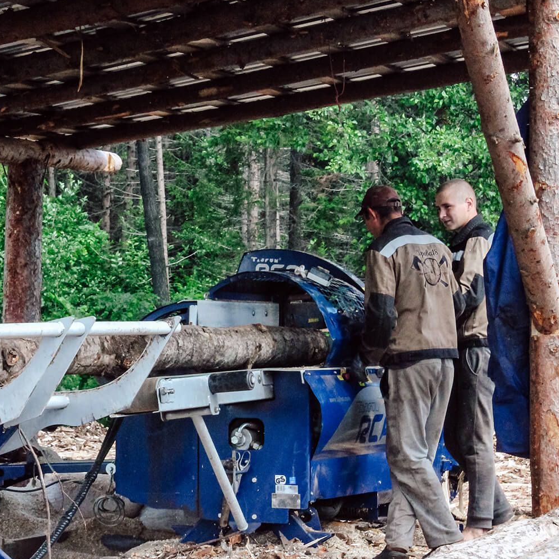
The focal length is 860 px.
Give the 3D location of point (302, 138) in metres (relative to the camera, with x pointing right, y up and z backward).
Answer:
(0.51, 3.14, -19.30)

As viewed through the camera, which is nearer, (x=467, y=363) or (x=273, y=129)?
(x=467, y=363)

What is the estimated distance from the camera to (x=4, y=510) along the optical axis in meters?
7.70

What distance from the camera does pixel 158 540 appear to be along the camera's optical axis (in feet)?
21.9

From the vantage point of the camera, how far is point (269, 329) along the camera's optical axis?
21.8ft

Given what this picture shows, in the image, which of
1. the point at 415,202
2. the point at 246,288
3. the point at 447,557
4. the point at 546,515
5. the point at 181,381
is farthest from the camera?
the point at 415,202

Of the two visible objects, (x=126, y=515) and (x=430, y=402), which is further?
(x=126, y=515)

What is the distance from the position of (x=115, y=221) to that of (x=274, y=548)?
24198mm

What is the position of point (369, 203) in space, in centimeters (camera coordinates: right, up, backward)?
(64, 53, -609)

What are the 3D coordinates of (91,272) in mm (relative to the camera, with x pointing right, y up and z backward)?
(-4511, 169, -20650)

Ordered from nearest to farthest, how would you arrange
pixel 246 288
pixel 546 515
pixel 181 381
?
pixel 546 515
pixel 181 381
pixel 246 288

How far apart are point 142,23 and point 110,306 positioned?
12.2m

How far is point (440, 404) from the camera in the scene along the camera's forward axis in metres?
5.92

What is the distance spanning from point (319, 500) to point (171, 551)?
127 cm

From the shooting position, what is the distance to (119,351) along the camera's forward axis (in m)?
5.46

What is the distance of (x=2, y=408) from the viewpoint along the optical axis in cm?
371

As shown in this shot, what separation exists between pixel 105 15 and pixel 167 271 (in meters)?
15.4

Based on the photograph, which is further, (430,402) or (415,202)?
(415,202)

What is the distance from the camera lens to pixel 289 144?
64.9 ft

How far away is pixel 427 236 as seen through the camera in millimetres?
5962

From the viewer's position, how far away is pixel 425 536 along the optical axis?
18.6 ft

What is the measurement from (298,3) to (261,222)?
19006 mm

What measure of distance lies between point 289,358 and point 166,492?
1.37 metres
